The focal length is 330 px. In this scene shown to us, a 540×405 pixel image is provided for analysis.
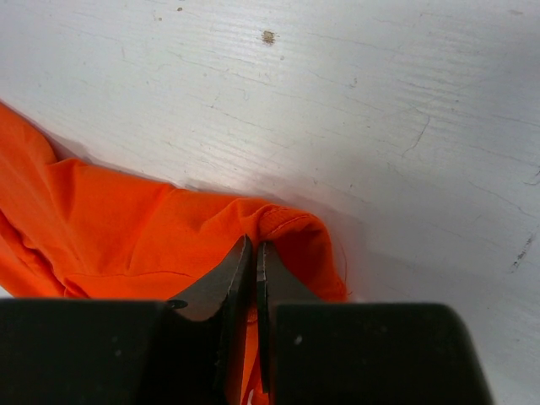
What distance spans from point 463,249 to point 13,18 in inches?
13.22

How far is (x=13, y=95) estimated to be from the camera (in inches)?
11.10

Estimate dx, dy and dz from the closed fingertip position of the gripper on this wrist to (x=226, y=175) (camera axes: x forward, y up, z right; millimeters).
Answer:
(25, 33, -17)

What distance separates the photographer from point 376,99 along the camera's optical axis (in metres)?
0.125

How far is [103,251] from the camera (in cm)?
22.5

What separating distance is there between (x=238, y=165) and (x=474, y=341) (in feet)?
0.420

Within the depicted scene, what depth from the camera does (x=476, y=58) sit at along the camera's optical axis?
0.345ft

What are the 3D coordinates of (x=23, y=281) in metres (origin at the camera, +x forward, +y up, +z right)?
(0.351, -0.079, -0.266)

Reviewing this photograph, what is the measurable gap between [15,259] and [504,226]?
0.417 m

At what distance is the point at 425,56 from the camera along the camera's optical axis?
113 mm

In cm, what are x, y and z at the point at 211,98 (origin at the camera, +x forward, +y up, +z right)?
(16.7, 5.5, -3.0)

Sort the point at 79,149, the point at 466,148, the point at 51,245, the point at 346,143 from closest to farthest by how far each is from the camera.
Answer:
the point at 466,148 < the point at 346,143 < the point at 79,149 < the point at 51,245

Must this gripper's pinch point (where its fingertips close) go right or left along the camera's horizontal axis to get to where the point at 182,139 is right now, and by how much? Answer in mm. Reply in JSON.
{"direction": "left", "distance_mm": 43}

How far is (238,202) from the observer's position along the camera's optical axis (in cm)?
15.7

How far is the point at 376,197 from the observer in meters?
0.135

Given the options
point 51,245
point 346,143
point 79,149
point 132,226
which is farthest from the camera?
point 51,245

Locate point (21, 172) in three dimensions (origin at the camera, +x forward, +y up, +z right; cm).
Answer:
(28.7, 3.1, -21.8)

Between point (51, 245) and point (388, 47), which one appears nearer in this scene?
point (388, 47)

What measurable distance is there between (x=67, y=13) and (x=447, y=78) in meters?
0.233

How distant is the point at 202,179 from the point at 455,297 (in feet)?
0.439

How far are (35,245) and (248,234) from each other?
27.6cm

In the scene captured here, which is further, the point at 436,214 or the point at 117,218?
the point at 117,218

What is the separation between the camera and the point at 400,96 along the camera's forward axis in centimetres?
12.0

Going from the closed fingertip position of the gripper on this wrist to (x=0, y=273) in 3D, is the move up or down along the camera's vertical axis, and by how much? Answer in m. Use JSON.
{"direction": "down", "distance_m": 0.057}

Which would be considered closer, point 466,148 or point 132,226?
point 466,148

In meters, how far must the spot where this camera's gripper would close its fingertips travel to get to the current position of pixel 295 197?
0.029

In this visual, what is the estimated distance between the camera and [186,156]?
0.188 metres
